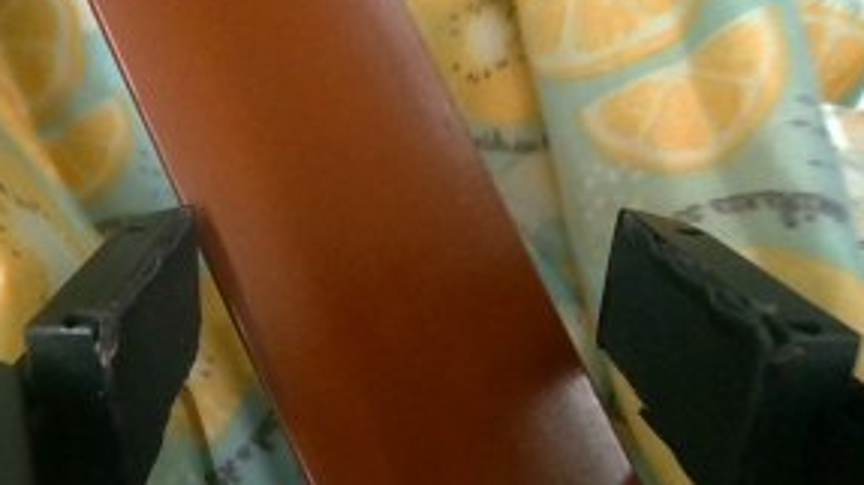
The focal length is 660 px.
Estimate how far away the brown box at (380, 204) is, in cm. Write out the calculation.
Actual span ≈ 4.2 cm
Endpoints: (217, 284), (476, 157)
Span in the image = √((476 - 217)² + (284 - 157)²) = 288 px
Depth = focal length × actual span / span in the image = 660 × 4.2 / 288 = 9.6 cm
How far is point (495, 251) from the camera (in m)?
0.096
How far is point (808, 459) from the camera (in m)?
0.066
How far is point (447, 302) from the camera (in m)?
0.092
